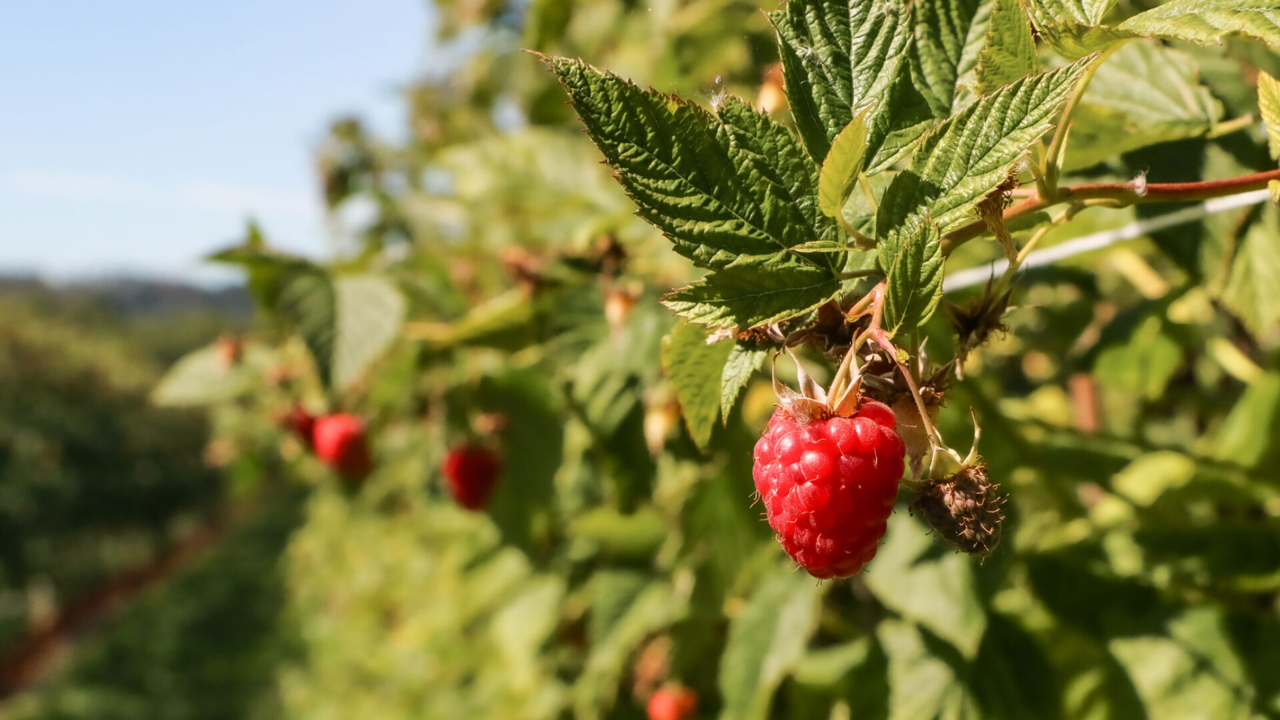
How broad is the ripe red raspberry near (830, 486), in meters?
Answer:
The ripe red raspberry near (830, 486): about 0.020 meters.
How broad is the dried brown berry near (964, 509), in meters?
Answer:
The dried brown berry near (964, 509): about 0.011 meters.
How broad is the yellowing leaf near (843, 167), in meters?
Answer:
The yellowing leaf near (843, 167): about 0.005 meters.
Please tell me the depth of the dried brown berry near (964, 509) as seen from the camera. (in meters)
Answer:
0.139 meters, roughly.
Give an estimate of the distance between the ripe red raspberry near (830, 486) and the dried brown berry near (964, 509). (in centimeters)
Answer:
Roughly 1.7 centimeters in a straight line.
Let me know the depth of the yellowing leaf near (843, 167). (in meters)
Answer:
Somewhere near 0.140 meters.
